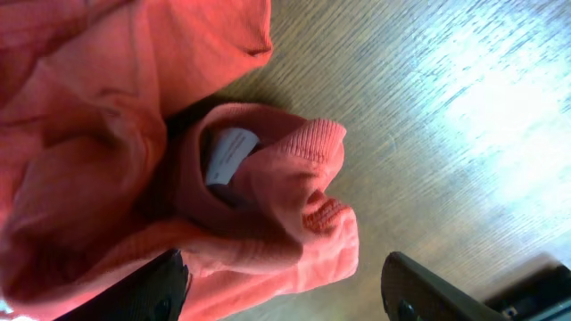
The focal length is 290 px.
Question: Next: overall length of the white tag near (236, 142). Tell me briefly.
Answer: Roughly 3.0 centimeters.

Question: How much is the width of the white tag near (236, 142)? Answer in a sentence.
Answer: I'd estimate 1.4 centimeters.

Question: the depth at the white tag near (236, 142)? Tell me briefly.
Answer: Close to 13.3 centimeters.

